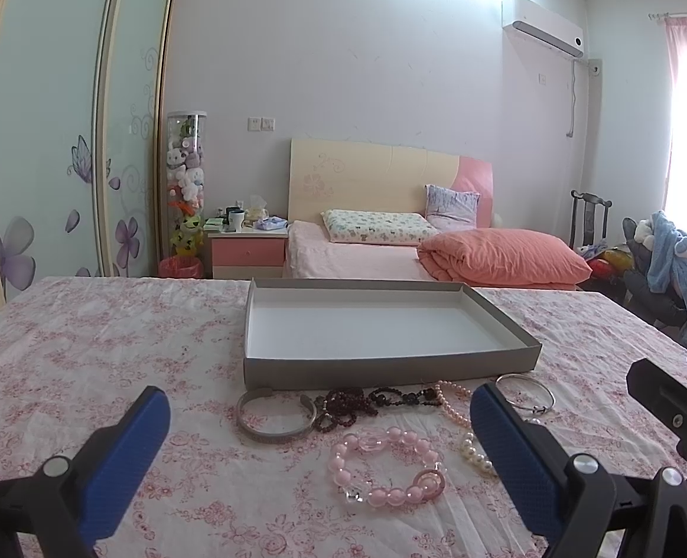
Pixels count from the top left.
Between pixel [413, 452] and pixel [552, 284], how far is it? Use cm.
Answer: Pixel [413, 452] lies at a distance from pixel [552, 284] of about 144.6 cm.
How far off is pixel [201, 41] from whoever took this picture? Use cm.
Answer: Measured from the camera, pixel [201, 41] is 190.6 cm away.
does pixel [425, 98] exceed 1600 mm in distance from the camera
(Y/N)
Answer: Y
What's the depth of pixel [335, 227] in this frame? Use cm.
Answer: From the lens, pixel [335, 227] is about 203.4 cm away.
